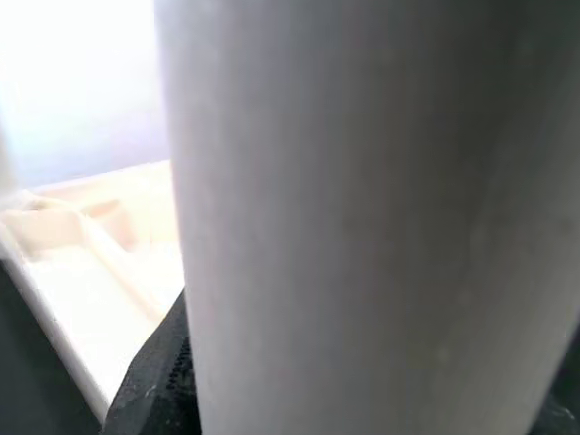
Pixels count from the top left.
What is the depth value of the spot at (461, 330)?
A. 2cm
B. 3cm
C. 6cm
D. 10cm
C.

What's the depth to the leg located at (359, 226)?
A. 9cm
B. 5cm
B.

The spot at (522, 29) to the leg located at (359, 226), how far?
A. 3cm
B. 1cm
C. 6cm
A.

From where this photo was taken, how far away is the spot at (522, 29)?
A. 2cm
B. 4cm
B.

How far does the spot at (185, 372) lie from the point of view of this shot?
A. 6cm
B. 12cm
A.

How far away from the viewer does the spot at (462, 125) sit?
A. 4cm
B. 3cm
A.

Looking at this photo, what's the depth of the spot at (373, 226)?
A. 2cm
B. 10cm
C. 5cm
C.

